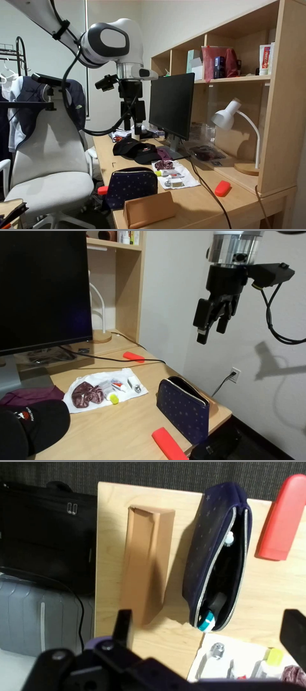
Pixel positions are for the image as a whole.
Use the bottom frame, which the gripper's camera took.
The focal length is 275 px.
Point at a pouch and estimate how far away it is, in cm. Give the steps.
Location: (200, 554)
Endpoints: (204, 620), (232, 482)
Size in pixels = sqrt((232 - 204)^2 + (620 - 482)^2) = 141 px
Actual size ≈ 18.0 cm
Depth = focal length * actual size / size in pixels = 275 * 18.0 / 141 = 35.1 cm
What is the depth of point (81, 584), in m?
1.02
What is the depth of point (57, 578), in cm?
102.3
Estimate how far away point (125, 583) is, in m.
0.42
